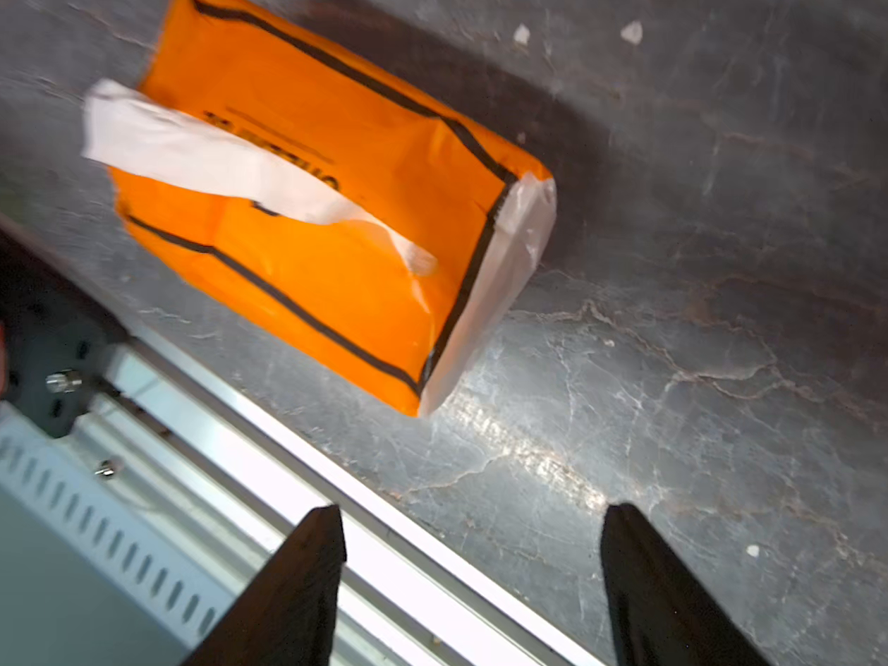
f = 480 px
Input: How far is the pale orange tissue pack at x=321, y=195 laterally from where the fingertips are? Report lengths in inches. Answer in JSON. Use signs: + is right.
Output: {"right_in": -1.7}
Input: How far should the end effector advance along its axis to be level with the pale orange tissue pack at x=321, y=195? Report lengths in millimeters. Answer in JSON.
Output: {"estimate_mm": 72}
